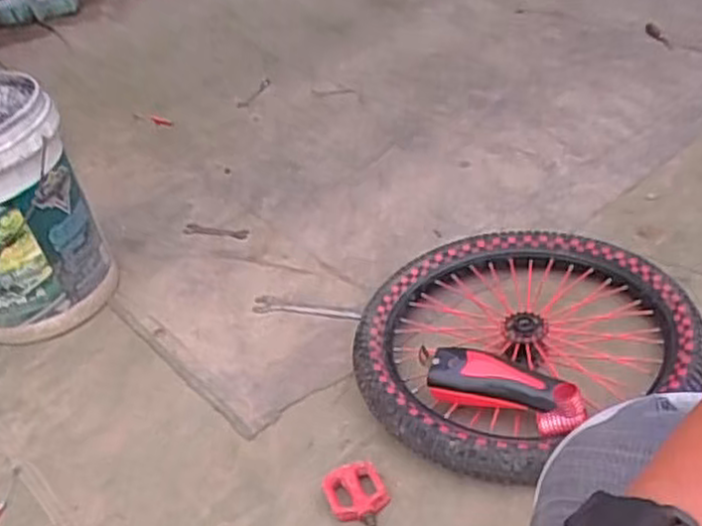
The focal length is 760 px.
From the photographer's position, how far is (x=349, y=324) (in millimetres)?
1237

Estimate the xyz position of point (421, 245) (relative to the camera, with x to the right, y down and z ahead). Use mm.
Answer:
(127, -27, 1353)

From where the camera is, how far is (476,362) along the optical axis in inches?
38.80

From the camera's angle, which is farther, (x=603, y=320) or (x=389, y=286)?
(x=389, y=286)

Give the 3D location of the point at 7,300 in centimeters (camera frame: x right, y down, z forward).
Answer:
(-56.6, 6.6, 128.8)

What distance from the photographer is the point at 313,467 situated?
0.99 m

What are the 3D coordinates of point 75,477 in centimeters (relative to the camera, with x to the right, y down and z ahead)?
(-38.8, 30.6, 106.9)

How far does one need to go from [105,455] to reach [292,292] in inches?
16.71

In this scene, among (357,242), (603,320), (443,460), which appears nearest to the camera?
(443,460)

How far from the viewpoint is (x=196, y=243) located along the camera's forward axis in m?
1.52

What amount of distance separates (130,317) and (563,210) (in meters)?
0.79

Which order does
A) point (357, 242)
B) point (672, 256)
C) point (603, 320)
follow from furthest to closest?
point (357, 242) > point (672, 256) > point (603, 320)

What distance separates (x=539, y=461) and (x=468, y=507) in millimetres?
109

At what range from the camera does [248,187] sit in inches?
65.87

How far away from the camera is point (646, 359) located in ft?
3.33

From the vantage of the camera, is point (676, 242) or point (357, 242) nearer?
point (676, 242)

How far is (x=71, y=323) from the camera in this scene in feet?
4.40

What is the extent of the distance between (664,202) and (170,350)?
2.877 feet

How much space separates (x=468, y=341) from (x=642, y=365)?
246 mm

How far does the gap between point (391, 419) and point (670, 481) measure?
0.74 meters

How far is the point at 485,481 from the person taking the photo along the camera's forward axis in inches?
36.59

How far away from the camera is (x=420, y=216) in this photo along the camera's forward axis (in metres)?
1.43
